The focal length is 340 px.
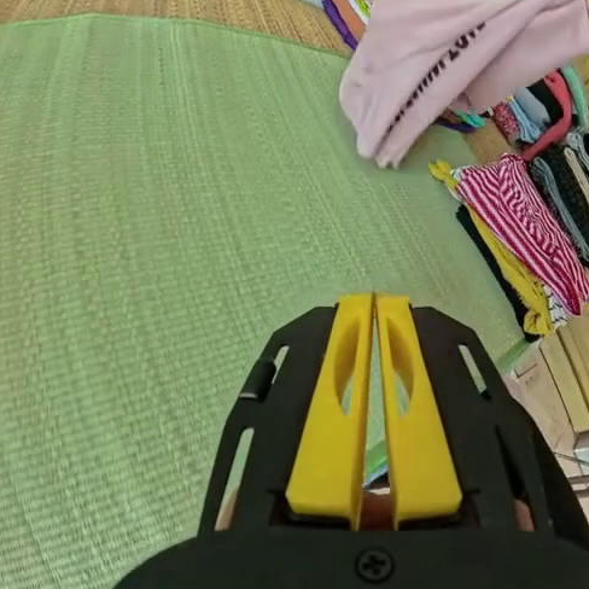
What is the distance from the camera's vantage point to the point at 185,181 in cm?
38.0

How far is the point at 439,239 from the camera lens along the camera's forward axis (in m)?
0.538

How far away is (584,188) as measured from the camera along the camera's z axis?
0.835 m

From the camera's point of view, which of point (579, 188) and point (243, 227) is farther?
point (579, 188)

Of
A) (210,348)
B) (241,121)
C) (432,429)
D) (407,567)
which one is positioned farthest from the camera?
(241,121)

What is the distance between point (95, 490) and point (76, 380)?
85 millimetres

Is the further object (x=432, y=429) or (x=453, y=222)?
(x=453, y=222)

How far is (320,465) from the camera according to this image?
67mm

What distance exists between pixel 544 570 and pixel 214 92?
0.586 meters

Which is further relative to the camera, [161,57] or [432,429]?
[161,57]

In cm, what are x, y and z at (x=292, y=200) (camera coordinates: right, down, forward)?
(-0.5, -11.8, 42.8)

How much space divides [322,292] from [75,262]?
10.08 inches

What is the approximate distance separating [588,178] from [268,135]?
110.2 centimetres

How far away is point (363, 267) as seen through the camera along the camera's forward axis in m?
0.425

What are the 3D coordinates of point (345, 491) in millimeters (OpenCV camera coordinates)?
(9, 40, 61)

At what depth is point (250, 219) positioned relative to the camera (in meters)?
0.390

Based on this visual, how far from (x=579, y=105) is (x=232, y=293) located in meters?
1.428

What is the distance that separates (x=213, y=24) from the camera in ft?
1.866

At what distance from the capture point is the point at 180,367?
0.285m

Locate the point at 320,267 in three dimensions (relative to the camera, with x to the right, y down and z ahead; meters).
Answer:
(0.029, -0.032, 0.395)

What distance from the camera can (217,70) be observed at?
498mm

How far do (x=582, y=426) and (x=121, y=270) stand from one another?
2124 mm

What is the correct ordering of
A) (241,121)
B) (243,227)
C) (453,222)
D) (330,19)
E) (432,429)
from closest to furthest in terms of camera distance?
(432,429) → (243,227) → (241,121) → (453,222) → (330,19)
